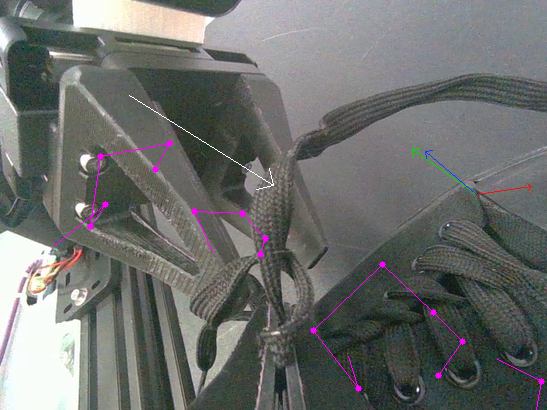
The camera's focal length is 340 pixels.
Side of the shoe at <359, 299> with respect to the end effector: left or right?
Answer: Right
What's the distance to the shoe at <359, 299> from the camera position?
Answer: ~13.0 cm
